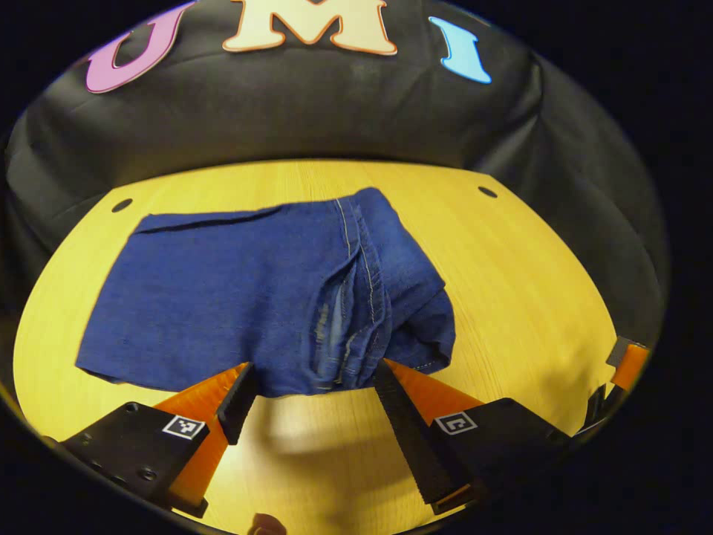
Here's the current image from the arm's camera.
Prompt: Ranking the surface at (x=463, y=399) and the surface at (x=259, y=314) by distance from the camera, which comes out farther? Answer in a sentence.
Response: The surface at (x=259, y=314) is deeper.

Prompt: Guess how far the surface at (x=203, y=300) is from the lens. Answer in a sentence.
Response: It's roughly 6.8 in from the lens.

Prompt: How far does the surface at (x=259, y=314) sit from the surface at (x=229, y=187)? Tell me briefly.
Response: Around 11.5 in.

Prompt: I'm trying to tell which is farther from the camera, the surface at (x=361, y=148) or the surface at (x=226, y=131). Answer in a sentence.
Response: The surface at (x=361, y=148) is more distant.

